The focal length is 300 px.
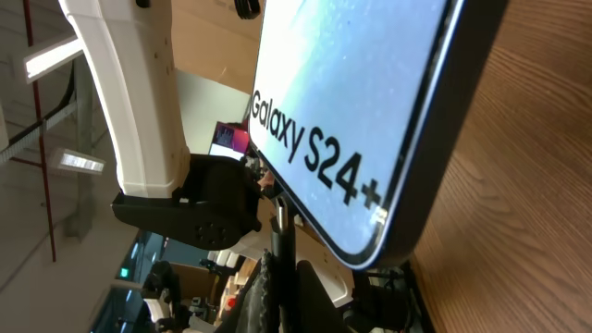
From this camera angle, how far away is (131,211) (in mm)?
291

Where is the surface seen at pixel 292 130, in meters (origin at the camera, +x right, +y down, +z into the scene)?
(0.000, -0.008, 0.070)

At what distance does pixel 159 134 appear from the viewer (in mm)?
257

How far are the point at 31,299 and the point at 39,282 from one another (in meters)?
0.18

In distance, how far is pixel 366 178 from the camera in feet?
0.15

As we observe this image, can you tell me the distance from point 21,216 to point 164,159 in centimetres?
427.1

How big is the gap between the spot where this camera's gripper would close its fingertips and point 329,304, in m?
0.03

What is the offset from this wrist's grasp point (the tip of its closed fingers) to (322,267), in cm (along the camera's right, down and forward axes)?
(3.8, 9.8, 29.5)

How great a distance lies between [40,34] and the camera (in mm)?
2923

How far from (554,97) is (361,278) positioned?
355mm

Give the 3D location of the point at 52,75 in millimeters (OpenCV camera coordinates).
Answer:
(-2563, -956, 3158)

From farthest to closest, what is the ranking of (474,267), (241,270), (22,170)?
(22,170)
(241,270)
(474,267)

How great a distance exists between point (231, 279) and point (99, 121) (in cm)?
320.6

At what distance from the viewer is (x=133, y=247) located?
4.09 meters

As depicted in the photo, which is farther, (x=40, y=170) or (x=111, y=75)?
(x=40, y=170)

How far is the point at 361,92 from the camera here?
0.153 ft

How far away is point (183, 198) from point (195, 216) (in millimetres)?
23

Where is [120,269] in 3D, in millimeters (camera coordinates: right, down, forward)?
(-2252, 1360, 3883)

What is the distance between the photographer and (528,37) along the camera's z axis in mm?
456

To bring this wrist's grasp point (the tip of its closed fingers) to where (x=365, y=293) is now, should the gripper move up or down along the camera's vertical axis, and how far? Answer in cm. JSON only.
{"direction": "down", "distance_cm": 15.0}

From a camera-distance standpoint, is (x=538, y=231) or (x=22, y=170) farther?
(x=22, y=170)

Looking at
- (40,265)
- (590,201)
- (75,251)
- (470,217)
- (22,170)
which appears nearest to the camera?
(590,201)

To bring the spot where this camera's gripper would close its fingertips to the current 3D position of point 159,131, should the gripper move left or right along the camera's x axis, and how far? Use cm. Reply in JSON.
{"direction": "left", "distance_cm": 11.4}

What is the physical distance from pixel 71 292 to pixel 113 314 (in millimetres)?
547

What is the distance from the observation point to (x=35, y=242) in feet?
11.48

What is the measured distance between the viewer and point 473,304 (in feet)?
1.33

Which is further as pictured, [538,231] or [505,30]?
[505,30]
